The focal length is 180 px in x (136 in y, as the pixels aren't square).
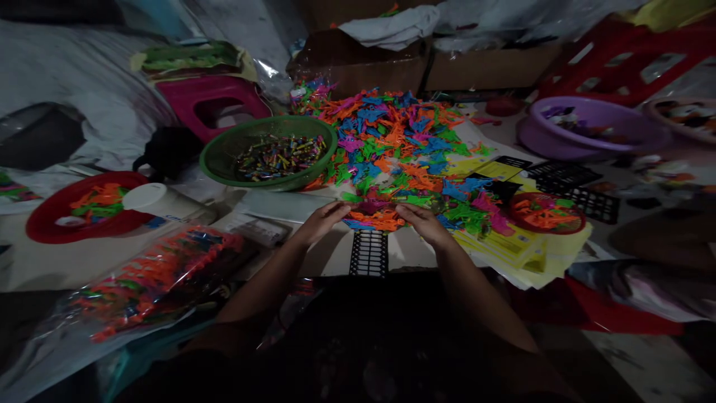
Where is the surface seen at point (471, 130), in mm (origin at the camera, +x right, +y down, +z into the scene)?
(470, -364, 685)

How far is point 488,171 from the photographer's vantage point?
1.725 ft

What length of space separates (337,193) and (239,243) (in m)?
0.293

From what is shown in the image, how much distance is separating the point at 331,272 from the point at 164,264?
1.023 feet

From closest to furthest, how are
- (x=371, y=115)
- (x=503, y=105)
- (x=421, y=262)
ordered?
(x=421, y=262)
(x=371, y=115)
(x=503, y=105)

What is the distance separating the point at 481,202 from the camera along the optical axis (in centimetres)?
44.4

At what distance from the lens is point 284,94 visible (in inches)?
32.14

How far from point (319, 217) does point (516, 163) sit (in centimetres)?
63.6

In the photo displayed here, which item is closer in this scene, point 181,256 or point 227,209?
point 181,256

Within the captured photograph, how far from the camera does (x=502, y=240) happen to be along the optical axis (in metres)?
0.410

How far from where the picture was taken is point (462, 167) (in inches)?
22.19

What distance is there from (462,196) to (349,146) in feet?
1.209

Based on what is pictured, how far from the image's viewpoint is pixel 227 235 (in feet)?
1.188

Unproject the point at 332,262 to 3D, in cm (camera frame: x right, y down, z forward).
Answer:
(-4.1, 18.5, 40.8)

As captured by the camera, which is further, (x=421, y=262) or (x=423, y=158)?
(x=423, y=158)

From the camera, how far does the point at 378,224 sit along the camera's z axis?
361mm

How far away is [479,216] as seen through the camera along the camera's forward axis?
0.435m

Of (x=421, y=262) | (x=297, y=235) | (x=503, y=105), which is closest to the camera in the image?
(x=297, y=235)

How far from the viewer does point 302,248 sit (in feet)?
1.035

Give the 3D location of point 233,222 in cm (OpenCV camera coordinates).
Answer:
(-30.3, 7.1, 46.1)

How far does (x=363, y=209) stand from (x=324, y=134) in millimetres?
324

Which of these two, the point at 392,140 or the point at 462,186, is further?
the point at 392,140

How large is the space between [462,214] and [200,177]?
74.1 centimetres
